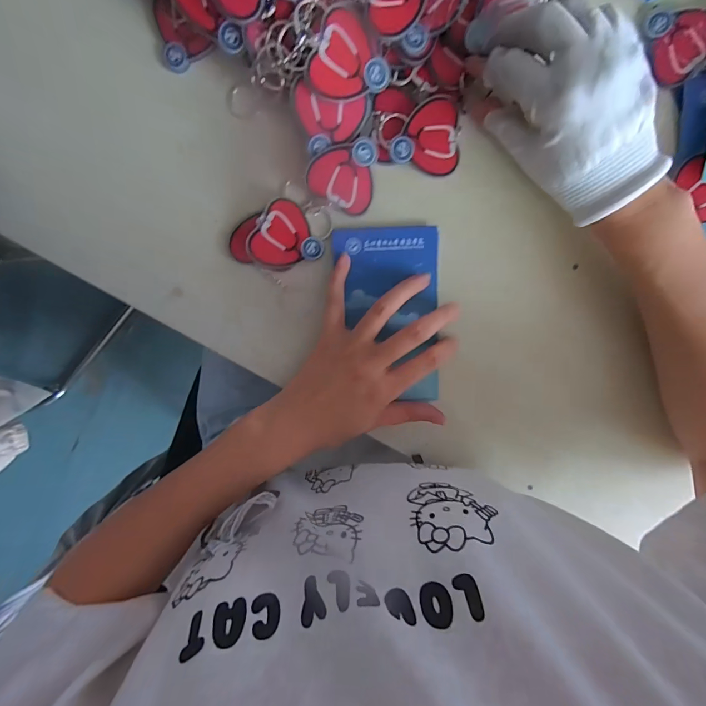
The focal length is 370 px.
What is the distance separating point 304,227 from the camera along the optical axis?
283 mm

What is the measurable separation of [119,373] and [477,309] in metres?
1.093

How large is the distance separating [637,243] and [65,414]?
1245 mm

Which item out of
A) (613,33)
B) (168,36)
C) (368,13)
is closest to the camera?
(613,33)

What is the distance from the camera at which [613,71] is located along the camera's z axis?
7.95 inches

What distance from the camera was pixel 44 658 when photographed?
217mm

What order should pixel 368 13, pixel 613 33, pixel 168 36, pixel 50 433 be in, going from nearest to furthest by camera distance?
pixel 613 33 → pixel 368 13 → pixel 168 36 → pixel 50 433

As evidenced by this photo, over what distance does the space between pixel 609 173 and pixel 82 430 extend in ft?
4.178

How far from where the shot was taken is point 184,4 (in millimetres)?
236

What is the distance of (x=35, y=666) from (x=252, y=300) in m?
0.260

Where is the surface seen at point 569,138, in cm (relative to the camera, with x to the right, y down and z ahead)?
(12.8, -12.7, 21.9)

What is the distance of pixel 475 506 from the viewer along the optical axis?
0.745 feet

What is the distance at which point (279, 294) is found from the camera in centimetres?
29.9

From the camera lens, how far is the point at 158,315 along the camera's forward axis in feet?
0.974

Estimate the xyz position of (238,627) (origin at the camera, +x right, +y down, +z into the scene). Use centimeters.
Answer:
(-5.9, 14.1, 19.0)

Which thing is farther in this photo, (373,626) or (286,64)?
(286,64)

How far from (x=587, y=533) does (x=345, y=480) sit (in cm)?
16.4

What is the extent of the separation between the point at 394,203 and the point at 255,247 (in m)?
0.111

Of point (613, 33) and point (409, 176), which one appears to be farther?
point (409, 176)

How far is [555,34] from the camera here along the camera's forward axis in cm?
20.8

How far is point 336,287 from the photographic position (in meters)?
0.279

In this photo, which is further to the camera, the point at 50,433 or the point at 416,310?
the point at 50,433

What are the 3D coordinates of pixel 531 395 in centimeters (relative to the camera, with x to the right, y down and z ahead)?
(14.9, 3.5, 30.9)
